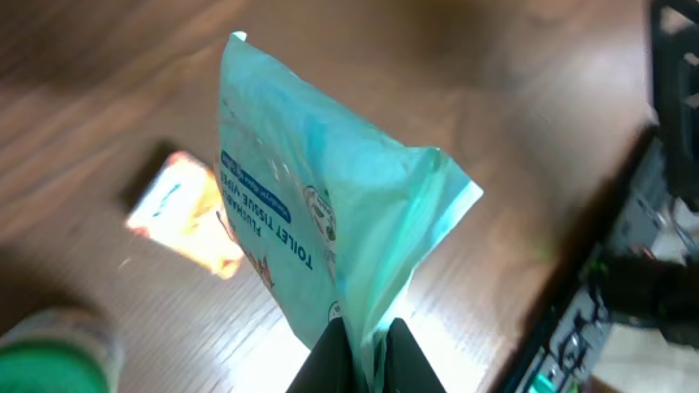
Could you estimate how far the surface at column 160, row 338 is from the camera? -> About 11.3 inches
Give me the range from the camera to the surface at column 419, row 116. -> About 14.4 inches
Camera distance of the surface at column 184, row 189? -> About 10.3 inches
Is the surface at column 396, row 26 located more distant from the camera compared to the surface at column 181, row 251? Answer yes or no. -> Yes
Is the surface at column 95, row 232 farther from the camera than the surface at column 301, row 57, or is it the other way around? -> The surface at column 301, row 57
What's the as-the-crow-flies distance from the surface at column 160, row 338 to the surface at column 419, row 116? -> About 10.3 inches
